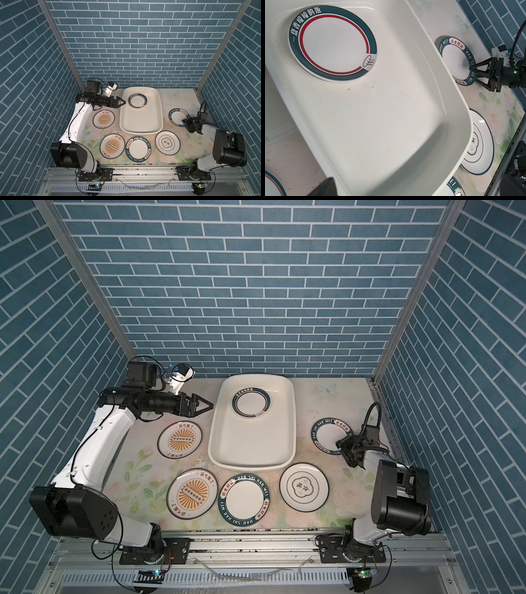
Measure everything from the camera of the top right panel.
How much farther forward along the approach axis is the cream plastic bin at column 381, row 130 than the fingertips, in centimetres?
Approx. 23.3 cm.
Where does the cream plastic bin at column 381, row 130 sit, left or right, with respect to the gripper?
Left.
